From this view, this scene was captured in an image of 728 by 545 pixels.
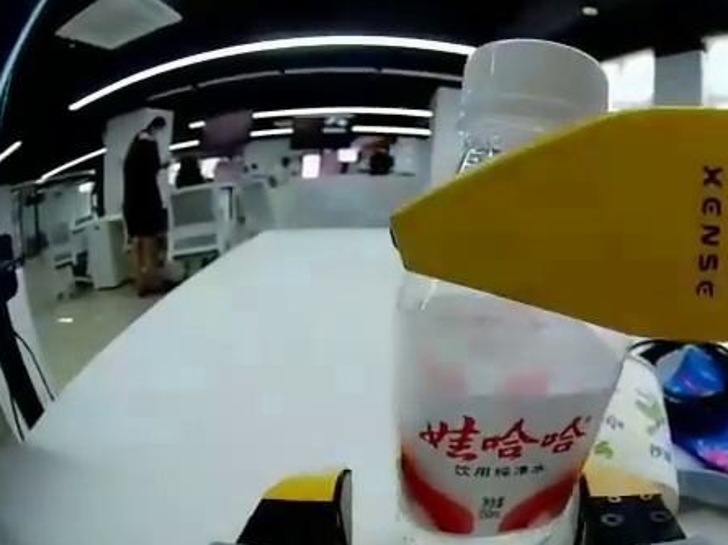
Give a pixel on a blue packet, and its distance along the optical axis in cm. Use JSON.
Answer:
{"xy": [725, 419], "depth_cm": 11.6}

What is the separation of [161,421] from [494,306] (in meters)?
0.247

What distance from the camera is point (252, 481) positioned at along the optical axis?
0.158 metres

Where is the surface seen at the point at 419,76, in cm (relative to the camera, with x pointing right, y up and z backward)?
(65.0, 301.8, -465.6)

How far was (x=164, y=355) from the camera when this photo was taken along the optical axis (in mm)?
294

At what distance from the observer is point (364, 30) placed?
3.326 meters

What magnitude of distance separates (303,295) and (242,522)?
32.8cm

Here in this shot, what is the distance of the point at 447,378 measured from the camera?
0.188ft

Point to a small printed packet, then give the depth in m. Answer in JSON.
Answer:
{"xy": [642, 442], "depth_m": 0.093}

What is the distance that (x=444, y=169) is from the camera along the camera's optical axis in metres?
5.392

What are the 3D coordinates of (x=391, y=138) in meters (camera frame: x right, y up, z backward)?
(0.360, 2.220, -5.440)

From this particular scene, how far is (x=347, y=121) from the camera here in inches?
128.05

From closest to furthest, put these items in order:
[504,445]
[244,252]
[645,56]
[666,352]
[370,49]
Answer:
[504,445] < [666,352] < [244,252] < [645,56] < [370,49]

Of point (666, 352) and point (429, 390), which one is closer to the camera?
point (429, 390)

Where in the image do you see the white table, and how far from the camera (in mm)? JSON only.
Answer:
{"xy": [220, 395], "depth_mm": 237}

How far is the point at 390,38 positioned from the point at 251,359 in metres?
4.249

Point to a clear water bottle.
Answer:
[489,462]

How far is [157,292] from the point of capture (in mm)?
2948

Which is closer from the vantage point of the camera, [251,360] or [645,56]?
[251,360]

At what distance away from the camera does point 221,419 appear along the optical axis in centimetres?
20.9

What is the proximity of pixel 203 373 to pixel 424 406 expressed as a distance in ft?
0.850
